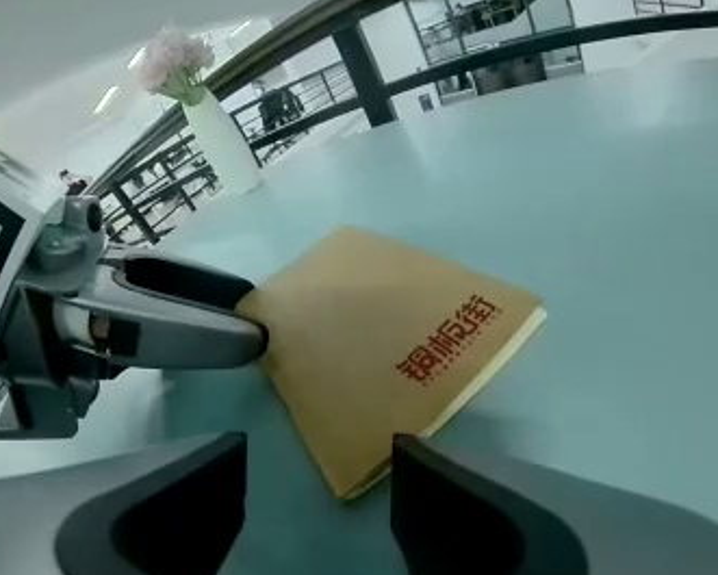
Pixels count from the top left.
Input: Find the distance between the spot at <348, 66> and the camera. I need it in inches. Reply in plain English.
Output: Roughly 25.8 inches.
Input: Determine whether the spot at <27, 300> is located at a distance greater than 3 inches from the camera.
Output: Yep.
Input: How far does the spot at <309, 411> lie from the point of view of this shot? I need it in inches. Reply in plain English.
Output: Its depth is about 5.4 inches.
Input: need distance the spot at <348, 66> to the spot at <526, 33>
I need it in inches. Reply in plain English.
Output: Roughly 294.8 inches in a straight line.
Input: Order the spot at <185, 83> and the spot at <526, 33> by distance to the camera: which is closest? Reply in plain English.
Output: I'd say the spot at <185, 83>.
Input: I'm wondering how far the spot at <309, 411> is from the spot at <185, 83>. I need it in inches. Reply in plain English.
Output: ~20.7 inches
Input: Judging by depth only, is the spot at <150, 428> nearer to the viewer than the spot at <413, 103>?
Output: Yep.
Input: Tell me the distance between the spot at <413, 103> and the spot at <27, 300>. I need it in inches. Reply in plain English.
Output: roughly 327.9 inches
